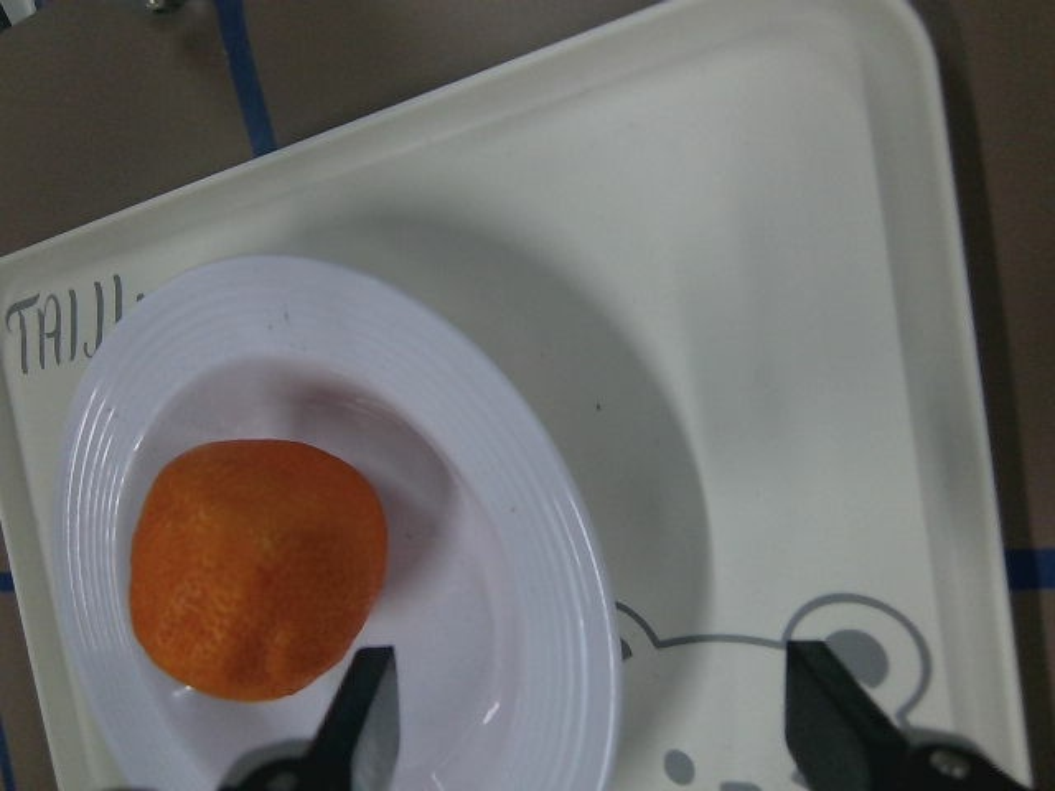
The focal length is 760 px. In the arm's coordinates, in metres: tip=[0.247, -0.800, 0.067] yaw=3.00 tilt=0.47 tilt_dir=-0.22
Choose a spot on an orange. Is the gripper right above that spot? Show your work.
Orange: pixel (261, 534)
Where the gripper would land: (670, 594)
Offset right in the picture: about -0.090 m
Offset up in the picture: about 0.023 m
Picture right, in the arm's axes = (cos(yaw), sin(yaw)) = (cos(3.00), sin(3.00)) = (-0.990, 0.141)
Picture up, in the arm's axes = (-sin(yaw), cos(yaw)) = (-0.141, -0.990)
Move = offset right * picture right + offset up * picture up = -0.090 * (-0.990, 0.141) + 0.023 * (-0.141, -0.990) = (0.086, -0.035) m
Target = tip + move = (0.247, -0.800) + (0.086, -0.035) = (0.333, -0.835) m
Length of the move = sqrt(0.086^2 + (-0.035)^2) = 0.093 m
Lined up (within 0.02 m)? 0.093 >= 0.02, so no
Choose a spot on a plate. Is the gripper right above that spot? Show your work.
Plate: pixel (302, 350)
Where the gripper would land: (670, 594)
Offset right in the picture: about -0.102 m
Offset up in the picture: about 0.070 m
Picture right, in the arm's axes = (cos(yaw), sin(yaw)) = (cos(3.00), sin(3.00)) = (-0.990, 0.141)
Picture up, in the arm's axes = (-sin(yaw), cos(yaw)) = (-0.141, -0.990)
Move = offset right * picture right + offset up * picture up = -0.102 * (-0.990, 0.141) + 0.070 * (-0.141, -0.990) = (0.091, -0.084) m
Target = tip + move = (0.247, -0.800) + (0.091, -0.084) = (0.338, -0.884) m
Length of the move = sqrt(0.091^2 + (-0.084)^2) = 0.124 m
Lined up (within 0.02 m)? 0.124 >= 0.02, so no
